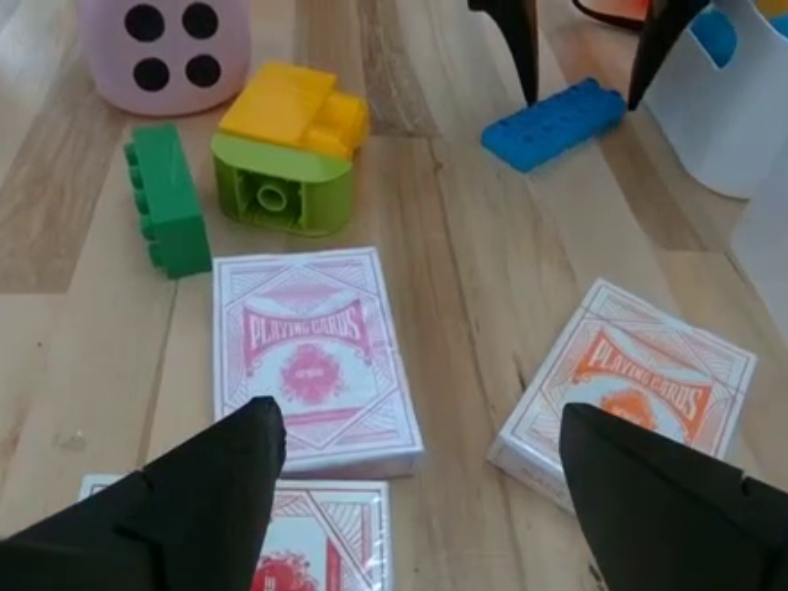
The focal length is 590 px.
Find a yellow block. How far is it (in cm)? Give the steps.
Location: (289, 110)
Endpoints: (240, 95), (366, 122)
Size in pixels = √((366 − 240)² + (122 − 95)²) = 129 px
Actual size ≈ 6.1 cm
Distance = focal length × actual size / size in pixels = 590 × 6.1 / 129 = 27.9 cm
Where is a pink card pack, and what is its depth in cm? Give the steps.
Location: (305, 348)
Endpoints: (214, 373), (400, 361)
Size in pixels = √((400 − 214)² + (373 − 361)²) = 186 px
Actual size ≈ 6.4 cm
Distance = focal length × actual size / size in pixels = 590 × 6.4 / 186 = 20.3 cm
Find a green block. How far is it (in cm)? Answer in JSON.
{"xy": [174, 231], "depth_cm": 22.6}
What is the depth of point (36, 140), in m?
0.29
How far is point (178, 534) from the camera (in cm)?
6.3
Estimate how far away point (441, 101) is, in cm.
34.5
